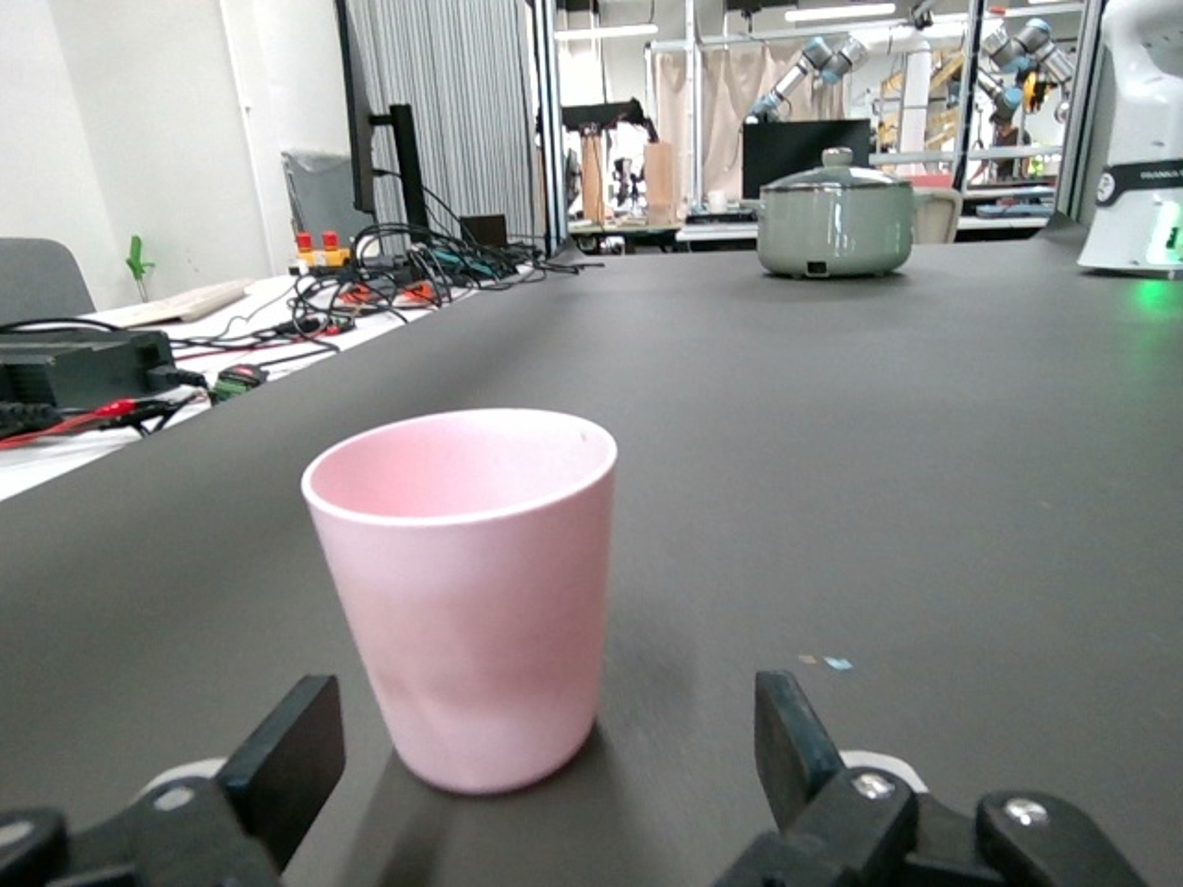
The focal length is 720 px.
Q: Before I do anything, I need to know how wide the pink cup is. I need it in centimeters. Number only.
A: 6.2
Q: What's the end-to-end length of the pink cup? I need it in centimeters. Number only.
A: 10.0
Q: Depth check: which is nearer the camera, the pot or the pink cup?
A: pink cup
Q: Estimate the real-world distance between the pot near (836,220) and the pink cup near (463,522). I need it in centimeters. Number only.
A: 107.9
